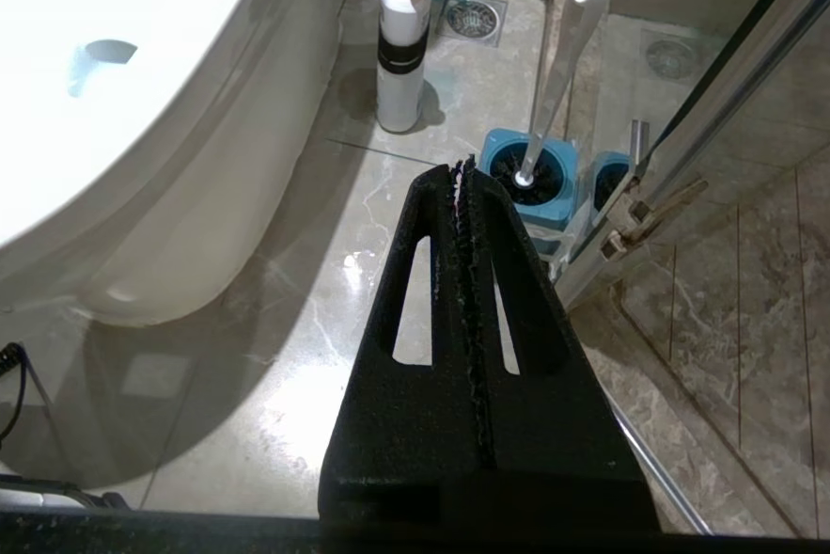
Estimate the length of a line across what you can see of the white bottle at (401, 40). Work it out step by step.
Actual size ~ 5.7 cm
Opposite edges: (378, 38), (426, 44)
Size in the image = sqrt((426 - 378)**2 + (44 - 38)**2) = 48 px
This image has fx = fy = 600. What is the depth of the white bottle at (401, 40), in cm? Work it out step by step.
Distance from the camera = focal length * actual size / size in the image = 600 * 5.7 / 48 = 71.2 cm
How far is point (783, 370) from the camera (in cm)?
68.4
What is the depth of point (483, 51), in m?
0.92
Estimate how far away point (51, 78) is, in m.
0.60
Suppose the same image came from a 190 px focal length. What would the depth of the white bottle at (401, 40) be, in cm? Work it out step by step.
Distance from the camera = focal length * actual size / size in the image = 190 * 5.7 / 48 = 22.6 cm
